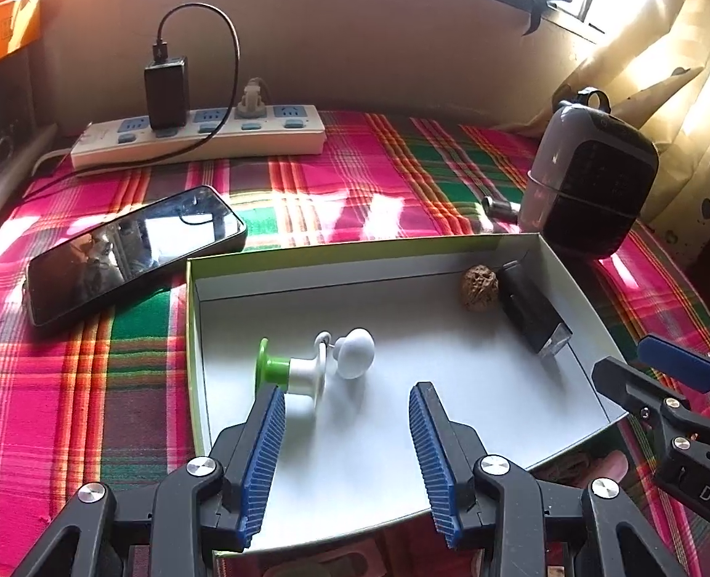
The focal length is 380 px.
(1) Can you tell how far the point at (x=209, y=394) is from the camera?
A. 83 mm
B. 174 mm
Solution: B
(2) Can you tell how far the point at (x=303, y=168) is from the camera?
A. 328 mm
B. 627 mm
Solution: A
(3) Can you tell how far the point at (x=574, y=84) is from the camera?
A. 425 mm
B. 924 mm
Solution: A
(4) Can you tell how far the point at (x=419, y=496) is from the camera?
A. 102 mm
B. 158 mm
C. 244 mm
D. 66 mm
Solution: B
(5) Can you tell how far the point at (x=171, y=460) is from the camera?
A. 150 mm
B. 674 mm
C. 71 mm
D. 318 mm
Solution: A
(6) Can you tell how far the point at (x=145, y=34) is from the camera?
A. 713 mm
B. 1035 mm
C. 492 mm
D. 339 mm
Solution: D
